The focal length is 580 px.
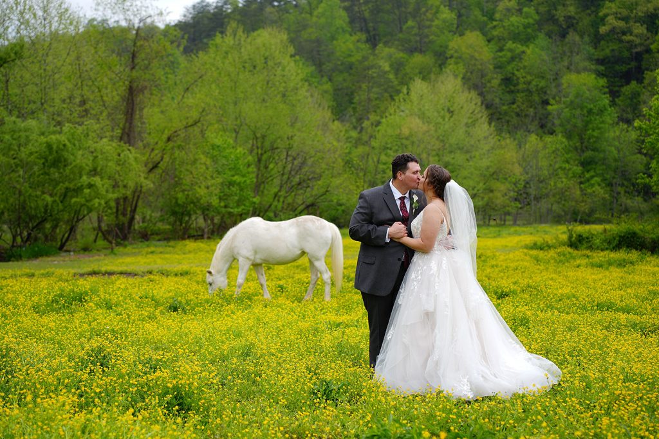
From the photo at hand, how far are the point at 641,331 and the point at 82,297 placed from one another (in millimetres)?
12137

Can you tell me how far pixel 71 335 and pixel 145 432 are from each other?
16.3 feet

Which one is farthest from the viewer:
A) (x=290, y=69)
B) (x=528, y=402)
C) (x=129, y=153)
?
(x=290, y=69)

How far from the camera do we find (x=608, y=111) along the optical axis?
64.7m

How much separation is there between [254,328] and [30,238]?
23.0 meters

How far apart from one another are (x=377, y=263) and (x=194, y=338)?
3.75 m

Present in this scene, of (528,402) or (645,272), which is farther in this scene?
(645,272)

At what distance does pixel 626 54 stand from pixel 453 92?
1407 inches

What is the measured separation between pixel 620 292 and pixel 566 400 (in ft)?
27.7

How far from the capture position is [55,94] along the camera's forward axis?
3034cm

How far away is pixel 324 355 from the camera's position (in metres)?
8.89

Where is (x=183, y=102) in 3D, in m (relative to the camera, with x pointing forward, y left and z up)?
(38.25, 9.57, 7.66)

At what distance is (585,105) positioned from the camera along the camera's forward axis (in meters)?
65.8

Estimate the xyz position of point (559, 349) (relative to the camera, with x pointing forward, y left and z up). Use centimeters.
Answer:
(880, -346, -197)

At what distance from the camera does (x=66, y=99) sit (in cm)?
3170

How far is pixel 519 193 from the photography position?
60.7m

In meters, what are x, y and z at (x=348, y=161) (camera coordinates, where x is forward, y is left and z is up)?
(51.94, -1.69, 5.14)

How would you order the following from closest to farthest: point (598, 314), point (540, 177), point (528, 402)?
1. point (528, 402)
2. point (598, 314)
3. point (540, 177)

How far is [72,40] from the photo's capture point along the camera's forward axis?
1278 inches

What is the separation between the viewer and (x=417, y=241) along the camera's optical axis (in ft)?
25.2

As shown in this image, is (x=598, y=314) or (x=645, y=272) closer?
(x=598, y=314)

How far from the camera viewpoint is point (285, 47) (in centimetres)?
4438

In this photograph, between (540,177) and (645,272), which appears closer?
(645,272)
